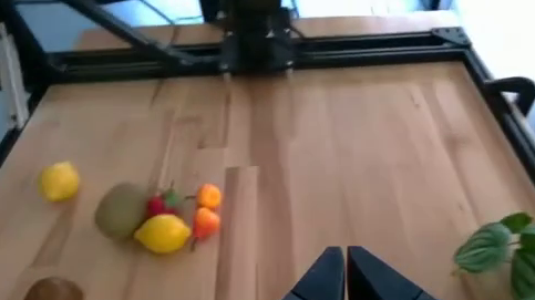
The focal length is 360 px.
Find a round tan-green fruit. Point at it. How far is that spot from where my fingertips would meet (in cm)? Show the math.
Where the fingertips would meet: at (349, 257), depth ≈ 10.9 cm
Round tan-green fruit: at (120, 217), depth ≈ 39.5 cm
Ahead = object depth − fingertip depth = 39.5 − 10.9 = 28.6 cm
Right of the fingertips ≈ -22.6 cm
Down from the fingertips ≈ 0.5 cm
Total distance = √(ahead² + right² + down²) = √(28.6² + (-22.6)² + 0.5²) = 36.5 cm
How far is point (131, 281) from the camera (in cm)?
38.9
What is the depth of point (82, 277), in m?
0.392
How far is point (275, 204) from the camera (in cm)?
45.2
